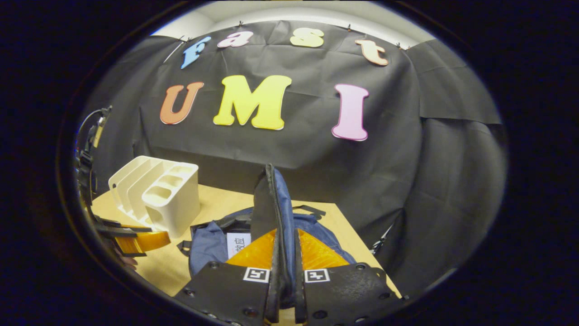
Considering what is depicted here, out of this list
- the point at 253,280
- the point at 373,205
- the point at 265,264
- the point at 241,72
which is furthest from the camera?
the point at 373,205

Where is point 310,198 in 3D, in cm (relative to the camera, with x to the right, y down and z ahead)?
(11.5, 11.6, 72.0)

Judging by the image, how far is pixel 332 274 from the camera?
0.205 feet

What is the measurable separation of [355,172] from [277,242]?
0.641 metres

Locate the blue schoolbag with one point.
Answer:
[206, 247]

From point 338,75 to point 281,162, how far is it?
0.572 meters

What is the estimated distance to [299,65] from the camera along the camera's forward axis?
0.537 m

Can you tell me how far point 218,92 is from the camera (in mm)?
572

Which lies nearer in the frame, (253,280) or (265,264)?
(253,280)

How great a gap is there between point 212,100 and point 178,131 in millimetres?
266

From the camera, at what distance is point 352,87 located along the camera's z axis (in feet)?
1.711

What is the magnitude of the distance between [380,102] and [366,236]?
0.857 meters

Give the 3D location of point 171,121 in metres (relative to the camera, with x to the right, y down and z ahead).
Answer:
(-0.651, -0.354, 0.589)

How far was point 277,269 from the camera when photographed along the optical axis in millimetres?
75

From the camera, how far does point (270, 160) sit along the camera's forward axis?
26.17 inches

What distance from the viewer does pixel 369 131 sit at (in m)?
0.578

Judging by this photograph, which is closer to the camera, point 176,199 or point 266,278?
point 266,278

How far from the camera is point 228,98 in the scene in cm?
58.6
